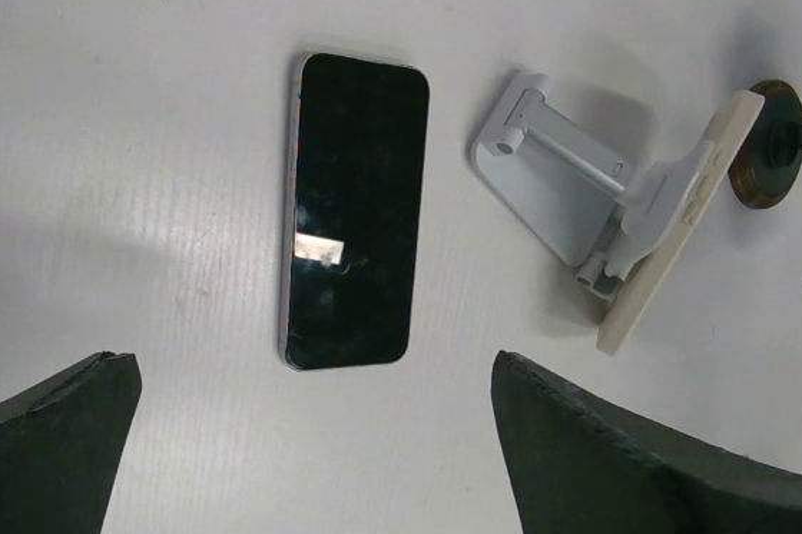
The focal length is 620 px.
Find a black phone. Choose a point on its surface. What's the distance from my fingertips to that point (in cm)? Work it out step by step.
Where the fingertips would meet: at (309, 364), depth ≈ 14.9 cm
Black phone: at (353, 211), depth ≈ 29.3 cm
Ahead = object depth − fingertip depth = 29.3 − 14.9 = 14.4 cm
Right of the fingertips ≈ 1.9 cm
Down from the fingertips ≈ -5.4 cm
Distance = √(ahead² + right² + down²) = √(14.4² + 1.9² + (-5.4)²) = 15.5 cm
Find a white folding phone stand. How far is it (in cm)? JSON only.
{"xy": [617, 196], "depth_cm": 34.5}
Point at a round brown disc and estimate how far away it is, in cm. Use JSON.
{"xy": [768, 162], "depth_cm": 44.8}
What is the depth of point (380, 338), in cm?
31.0
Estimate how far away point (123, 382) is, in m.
0.14
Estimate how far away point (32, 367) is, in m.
0.24
